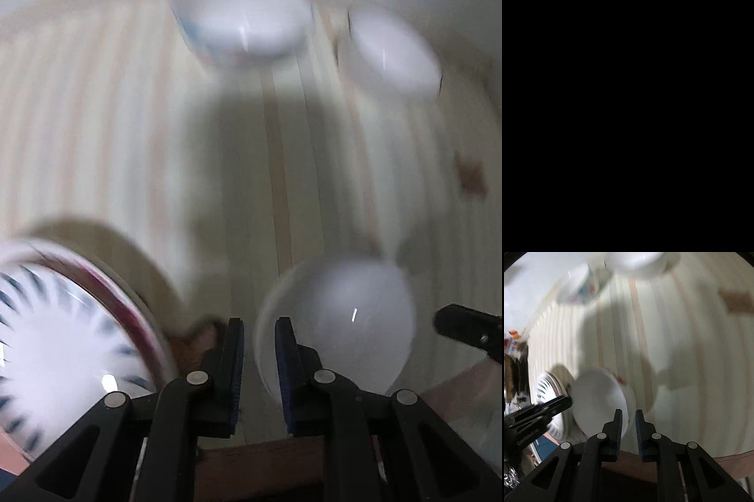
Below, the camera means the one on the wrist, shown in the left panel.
The striped tablecloth near (79,154) lies at a distance from the striped plate near (48,344) of about seventeen centimetres.
Given the spot at pixel (79,285) and the striped tablecloth near (79,154), the farther one from the lens is the striped tablecloth near (79,154).
Along the camera's viewing axis, the striped plate near (48,344) is eighteen centimetres out.
The estimated distance from the spot at pixel (79,285) to the spot at pixel (264,198) is sixteen centimetres.
The z-distance from the camera to the spot at pixel (177,312) is twenty-one centimetres.
